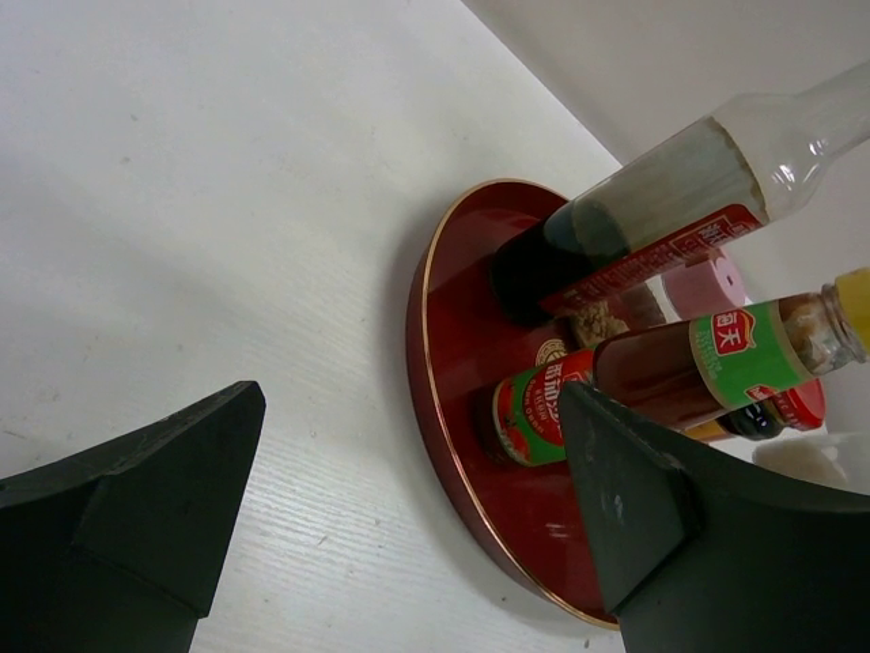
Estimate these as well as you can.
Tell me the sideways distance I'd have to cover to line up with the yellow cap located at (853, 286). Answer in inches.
From here, 6.1 in to the right.
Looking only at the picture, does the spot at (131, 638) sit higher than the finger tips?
No.
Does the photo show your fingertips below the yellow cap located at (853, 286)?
Yes.
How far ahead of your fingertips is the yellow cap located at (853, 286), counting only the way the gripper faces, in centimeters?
It's 4.7 cm.
